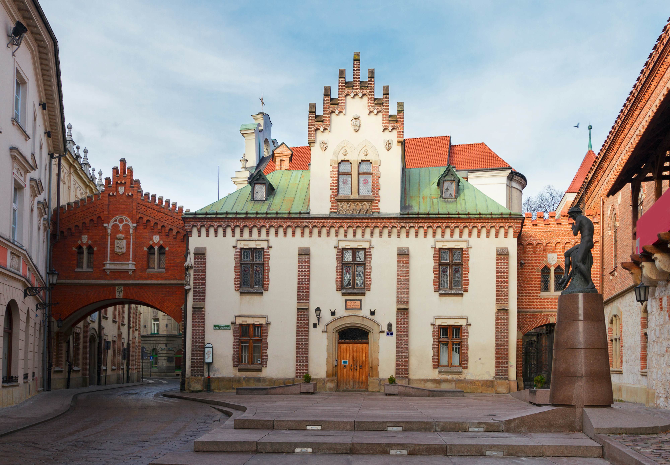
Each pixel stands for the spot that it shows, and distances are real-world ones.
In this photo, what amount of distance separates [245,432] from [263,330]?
16.9 meters

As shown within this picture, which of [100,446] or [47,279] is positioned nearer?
[100,446]

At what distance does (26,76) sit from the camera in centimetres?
2295

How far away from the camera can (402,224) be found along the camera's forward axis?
101 ft

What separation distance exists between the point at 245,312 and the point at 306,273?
3341mm

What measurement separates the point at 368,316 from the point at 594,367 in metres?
16.9

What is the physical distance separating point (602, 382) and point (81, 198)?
95.5 feet

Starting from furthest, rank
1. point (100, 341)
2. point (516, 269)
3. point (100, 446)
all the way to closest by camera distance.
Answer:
1. point (100, 341)
2. point (516, 269)
3. point (100, 446)

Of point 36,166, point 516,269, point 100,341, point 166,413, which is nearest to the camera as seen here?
point 166,413

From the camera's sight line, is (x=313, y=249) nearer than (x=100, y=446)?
No

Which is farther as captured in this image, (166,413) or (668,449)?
(166,413)

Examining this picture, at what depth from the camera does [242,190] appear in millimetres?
33406

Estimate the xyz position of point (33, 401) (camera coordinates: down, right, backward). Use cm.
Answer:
(603, -1076, -2398)

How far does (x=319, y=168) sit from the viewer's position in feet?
105

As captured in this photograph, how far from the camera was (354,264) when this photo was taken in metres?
30.9

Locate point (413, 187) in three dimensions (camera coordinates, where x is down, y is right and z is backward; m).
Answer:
(-2.22, 3.84, -32.88)

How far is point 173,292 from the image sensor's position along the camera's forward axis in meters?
32.8

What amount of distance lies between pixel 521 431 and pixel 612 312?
50.2 feet

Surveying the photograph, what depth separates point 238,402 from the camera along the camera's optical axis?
22531 mm

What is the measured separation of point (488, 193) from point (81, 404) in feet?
108

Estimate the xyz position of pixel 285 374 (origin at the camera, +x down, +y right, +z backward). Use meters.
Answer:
(6.43, -2.23, -30.36)

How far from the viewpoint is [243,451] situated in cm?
1252

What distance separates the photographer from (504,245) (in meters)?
30.5
